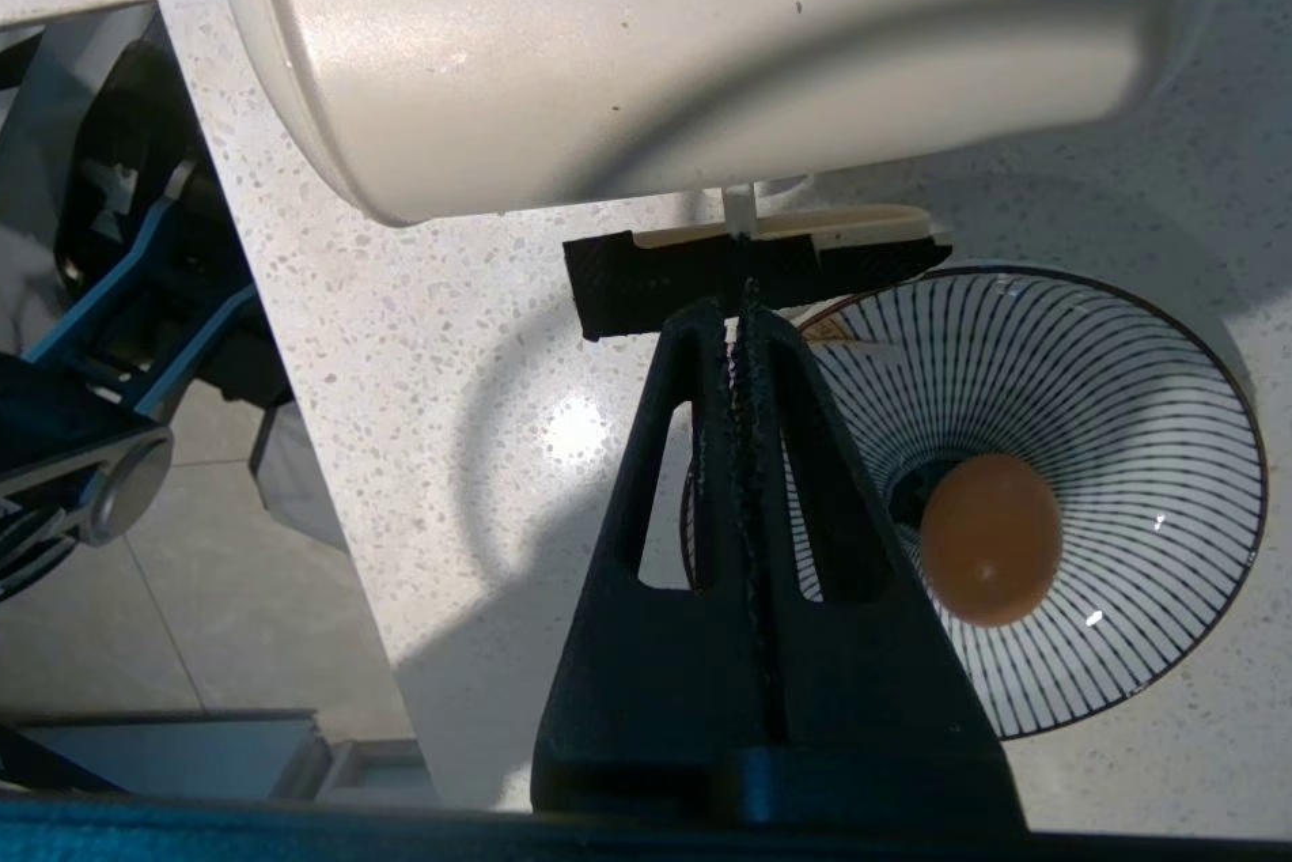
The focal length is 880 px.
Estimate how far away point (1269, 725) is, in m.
0.34
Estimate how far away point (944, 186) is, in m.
0.27
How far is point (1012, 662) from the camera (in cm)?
29.7
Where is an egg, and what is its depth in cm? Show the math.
Location: (993, 520)
Endpoints: (990, 454), (990, 626)
Apparent span = 626 - 454 = 172 px
Actual span ≈ 5.1 cm
Depth = focal length * actual span / apparent span = 880 * 5.1 / 172 = 26.1 cm
